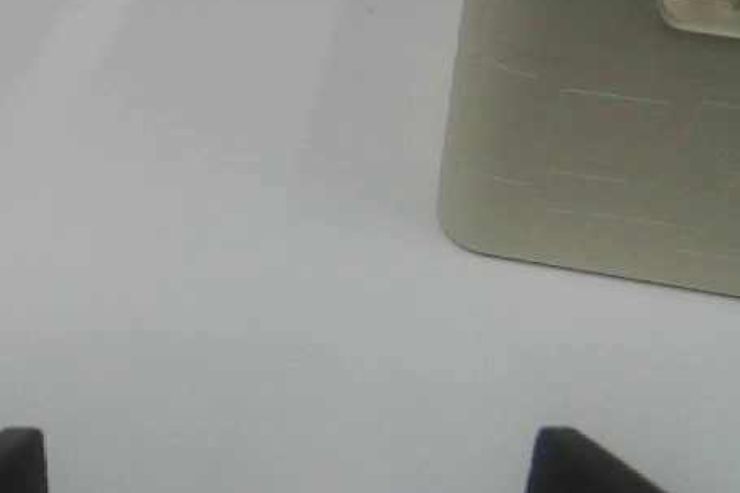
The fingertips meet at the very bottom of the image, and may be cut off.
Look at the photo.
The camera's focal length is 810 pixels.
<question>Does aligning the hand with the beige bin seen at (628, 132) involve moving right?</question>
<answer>yep</answer>
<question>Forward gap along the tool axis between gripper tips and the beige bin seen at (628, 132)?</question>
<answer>Roughly 0.265 m.</answer>
